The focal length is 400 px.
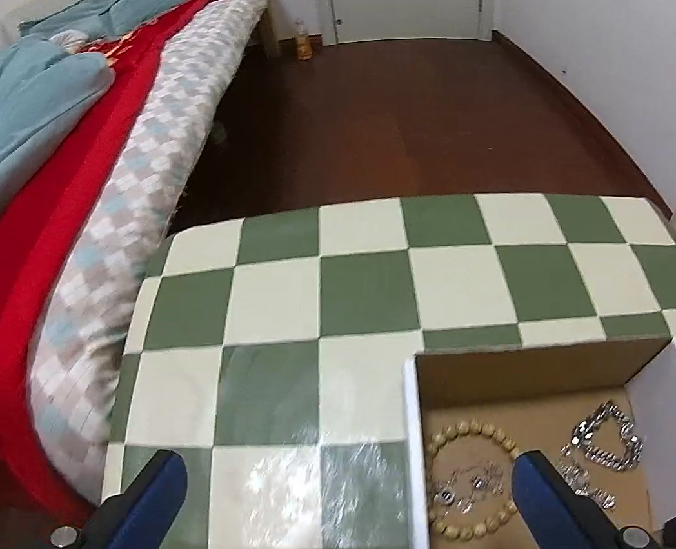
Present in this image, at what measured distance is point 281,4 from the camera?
169.0 centimetres

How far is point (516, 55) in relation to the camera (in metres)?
1.650

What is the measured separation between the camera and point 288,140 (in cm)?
128.9

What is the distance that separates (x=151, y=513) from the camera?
3.00 inches

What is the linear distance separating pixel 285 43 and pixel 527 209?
1.979 m

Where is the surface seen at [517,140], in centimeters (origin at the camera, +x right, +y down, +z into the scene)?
(59.4, -47.3, 119.2)

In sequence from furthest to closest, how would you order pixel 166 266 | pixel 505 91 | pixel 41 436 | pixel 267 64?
pixel 267 64, pixel 505 91, pixel 166 266, pixel 41 436

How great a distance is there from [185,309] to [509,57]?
2096 millimetres

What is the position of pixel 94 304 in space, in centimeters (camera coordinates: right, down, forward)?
(-24.0, 2.1, 33.8)

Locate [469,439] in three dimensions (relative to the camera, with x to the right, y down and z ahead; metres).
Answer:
(0.084, 0.103, 0.226)

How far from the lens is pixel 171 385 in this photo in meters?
0.276

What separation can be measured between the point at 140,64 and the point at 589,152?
4.488ft

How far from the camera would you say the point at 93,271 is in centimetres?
35.3

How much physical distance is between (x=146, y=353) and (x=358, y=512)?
0.687ft

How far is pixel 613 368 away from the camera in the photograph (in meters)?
0.209

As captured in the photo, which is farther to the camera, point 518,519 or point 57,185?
point 57,185

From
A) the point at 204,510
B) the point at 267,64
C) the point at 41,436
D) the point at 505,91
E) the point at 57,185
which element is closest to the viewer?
the point at 204,510

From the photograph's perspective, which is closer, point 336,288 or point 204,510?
point 204,510

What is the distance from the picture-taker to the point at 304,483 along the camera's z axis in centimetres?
22.2

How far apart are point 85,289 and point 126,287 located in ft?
0.159

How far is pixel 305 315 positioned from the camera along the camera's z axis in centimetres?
30.2

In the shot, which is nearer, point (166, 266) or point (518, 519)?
point (518, 519)

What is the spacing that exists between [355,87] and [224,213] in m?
0.831
